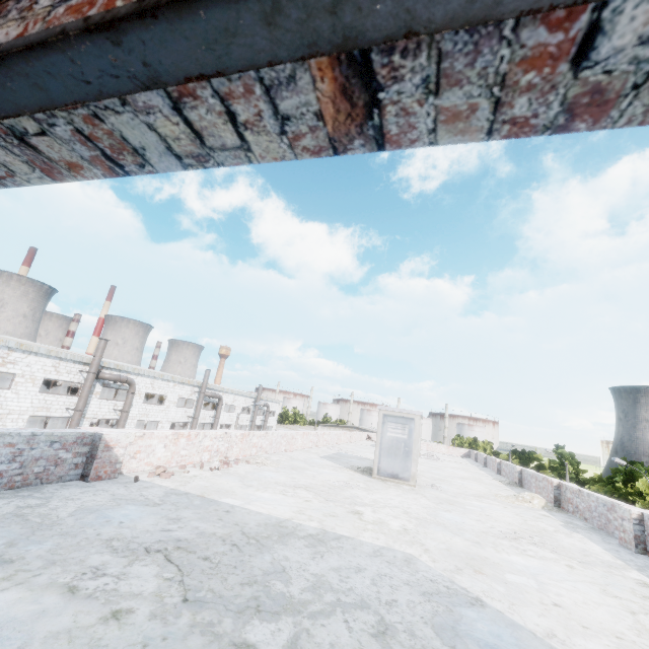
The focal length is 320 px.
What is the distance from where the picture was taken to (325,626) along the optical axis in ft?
9.00

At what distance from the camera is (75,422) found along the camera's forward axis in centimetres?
2344

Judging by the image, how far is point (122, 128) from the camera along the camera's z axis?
691mm

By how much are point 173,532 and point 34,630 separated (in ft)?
6.41

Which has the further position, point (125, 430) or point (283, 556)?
point (125, 430)

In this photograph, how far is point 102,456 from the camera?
5.73m

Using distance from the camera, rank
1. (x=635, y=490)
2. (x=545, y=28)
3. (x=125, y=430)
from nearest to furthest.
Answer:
1. (x=545, y=28)
2. (x=125, y=430)
3. (x=635, y=490)

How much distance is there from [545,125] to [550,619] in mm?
4973

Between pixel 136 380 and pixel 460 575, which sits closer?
pixel 460 575

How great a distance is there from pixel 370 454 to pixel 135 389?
838 inches

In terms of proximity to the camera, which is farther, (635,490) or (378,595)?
(635,490)

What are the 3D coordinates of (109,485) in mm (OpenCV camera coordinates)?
(-3686, 2749, 5551)

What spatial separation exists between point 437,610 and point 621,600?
296 centimetres

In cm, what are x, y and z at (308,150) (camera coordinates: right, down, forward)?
(-3, -36, 67)

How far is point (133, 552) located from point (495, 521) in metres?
7.41

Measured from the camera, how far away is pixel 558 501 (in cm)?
1075

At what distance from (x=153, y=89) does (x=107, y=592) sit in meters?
3.75

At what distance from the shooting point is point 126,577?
9.77 feet

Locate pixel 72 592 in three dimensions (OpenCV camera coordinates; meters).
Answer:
(-2.06, 2.19, 2.65)

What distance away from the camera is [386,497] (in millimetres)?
8102

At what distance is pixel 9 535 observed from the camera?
3.38m

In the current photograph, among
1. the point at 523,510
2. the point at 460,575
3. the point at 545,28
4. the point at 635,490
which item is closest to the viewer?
the point at 545,28

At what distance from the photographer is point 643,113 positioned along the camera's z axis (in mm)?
498
